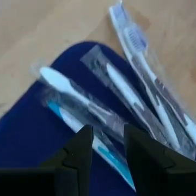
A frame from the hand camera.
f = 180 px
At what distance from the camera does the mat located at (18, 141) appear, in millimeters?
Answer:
148 millimeters, roughly.
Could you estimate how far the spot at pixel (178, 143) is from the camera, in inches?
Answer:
About 7.5 inches from the camera.
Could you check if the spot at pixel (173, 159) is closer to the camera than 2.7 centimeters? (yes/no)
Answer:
no
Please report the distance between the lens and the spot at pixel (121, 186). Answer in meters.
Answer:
Approximately 0.166 meters.
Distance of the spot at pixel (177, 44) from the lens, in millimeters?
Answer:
Somewhere near 235 millimeters.
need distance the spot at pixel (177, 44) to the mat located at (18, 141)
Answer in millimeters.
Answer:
Just about 220 millimeters.
